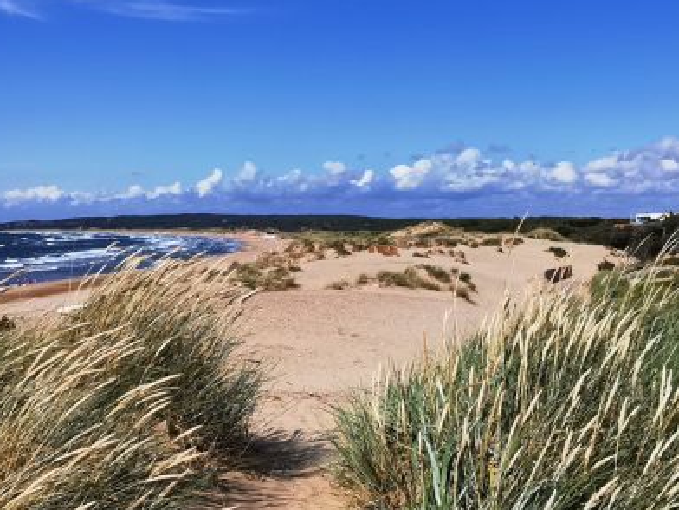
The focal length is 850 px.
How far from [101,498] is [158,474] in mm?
311

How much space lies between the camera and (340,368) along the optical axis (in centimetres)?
1271

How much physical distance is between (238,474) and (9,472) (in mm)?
2587

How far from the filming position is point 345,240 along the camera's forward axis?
1944 inches

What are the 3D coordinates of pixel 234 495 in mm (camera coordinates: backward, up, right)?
(-5511, -1506, -677)

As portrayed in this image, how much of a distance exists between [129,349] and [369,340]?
36.7ft

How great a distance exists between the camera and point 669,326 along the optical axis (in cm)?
587

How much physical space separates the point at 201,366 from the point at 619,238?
4185cm

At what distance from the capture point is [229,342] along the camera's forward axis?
6897 mm

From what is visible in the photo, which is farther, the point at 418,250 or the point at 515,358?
the point at 418,250

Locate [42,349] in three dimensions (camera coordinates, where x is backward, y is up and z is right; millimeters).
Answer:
(-4613, -511, -1626)

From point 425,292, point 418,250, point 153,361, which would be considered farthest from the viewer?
point 418,250

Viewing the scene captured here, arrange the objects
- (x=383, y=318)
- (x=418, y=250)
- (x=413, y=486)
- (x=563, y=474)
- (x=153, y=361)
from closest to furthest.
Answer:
(x=563, y=474) → (x=413, y=486) → (x=153, y=361) → (x=383, y=318) → (x=418, y=250)

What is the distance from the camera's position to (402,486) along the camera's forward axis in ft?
15.1

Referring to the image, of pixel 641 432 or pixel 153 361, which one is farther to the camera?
pixel 153 361

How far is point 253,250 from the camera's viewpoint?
159ft

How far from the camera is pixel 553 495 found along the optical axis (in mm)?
3329

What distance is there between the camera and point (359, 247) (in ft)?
135

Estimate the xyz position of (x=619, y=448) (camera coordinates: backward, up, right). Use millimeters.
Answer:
(-3813, -813, 1181)

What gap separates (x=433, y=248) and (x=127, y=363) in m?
37.0

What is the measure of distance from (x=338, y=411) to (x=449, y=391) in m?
1.63

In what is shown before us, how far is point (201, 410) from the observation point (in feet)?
20.0

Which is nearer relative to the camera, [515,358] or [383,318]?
[515,358]
